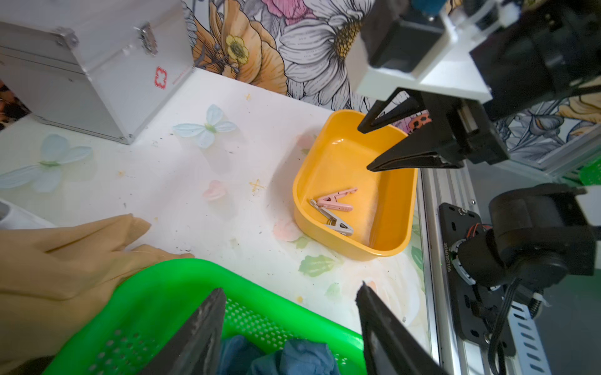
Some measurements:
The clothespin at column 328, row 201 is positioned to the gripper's right.
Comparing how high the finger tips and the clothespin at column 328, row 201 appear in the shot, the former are lower.
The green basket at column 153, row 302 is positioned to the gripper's left.
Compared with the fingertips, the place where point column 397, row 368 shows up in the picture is lower.
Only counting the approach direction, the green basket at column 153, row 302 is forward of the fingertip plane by 5.6 centimeters.
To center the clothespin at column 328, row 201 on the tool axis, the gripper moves 5.7 centimeters right and 9.5 centimeters down.
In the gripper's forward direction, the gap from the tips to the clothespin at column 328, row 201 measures 23.3 centimeters.
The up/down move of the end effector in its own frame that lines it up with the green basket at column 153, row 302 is 8.2 centimeters down.
